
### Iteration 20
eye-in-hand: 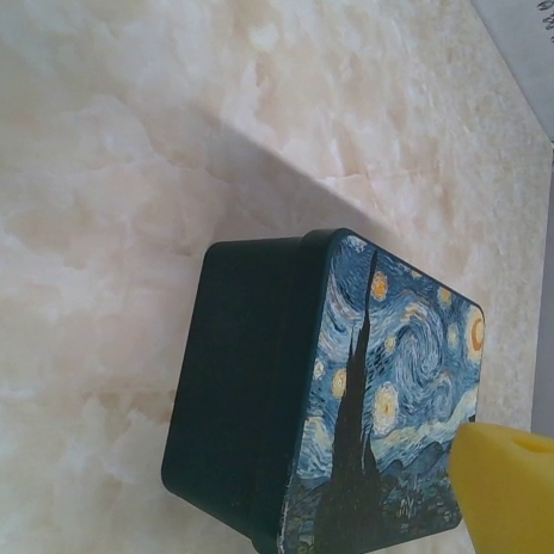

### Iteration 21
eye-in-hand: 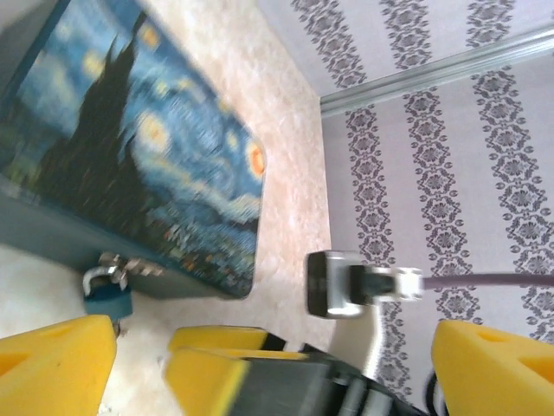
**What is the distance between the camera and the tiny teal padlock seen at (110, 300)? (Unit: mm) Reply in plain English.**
Estimated at 194 mm.

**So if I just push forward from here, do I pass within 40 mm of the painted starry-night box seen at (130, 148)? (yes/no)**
No

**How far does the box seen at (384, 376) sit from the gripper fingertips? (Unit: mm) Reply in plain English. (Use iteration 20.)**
About 135 mm from the box seen at (384, 376).

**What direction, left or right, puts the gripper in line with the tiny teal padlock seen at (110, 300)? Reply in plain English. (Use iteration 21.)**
It's left for the tiny teal padlock seen at (110, 300).

